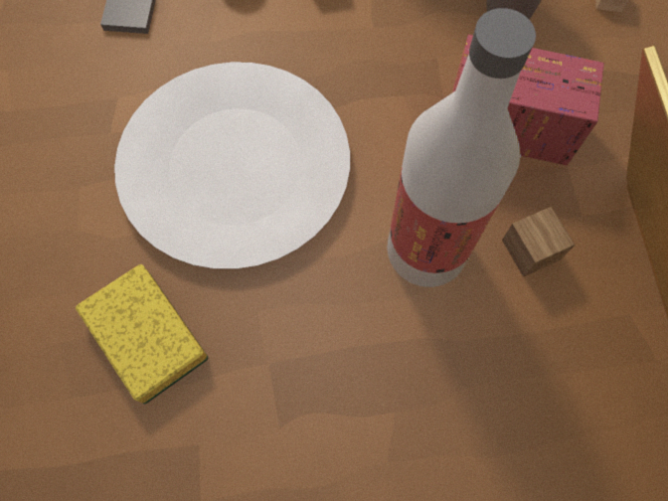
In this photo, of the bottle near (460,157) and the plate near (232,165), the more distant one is the plate.
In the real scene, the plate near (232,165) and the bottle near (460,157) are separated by 29.7 centimeters, point to point.
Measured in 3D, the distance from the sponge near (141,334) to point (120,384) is 5.0 centimeters.
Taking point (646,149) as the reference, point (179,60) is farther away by 18.9 centimeters.
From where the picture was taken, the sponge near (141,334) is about 53.8 centimeters away.
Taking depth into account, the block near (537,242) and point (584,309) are 8.2 centimeters apart.
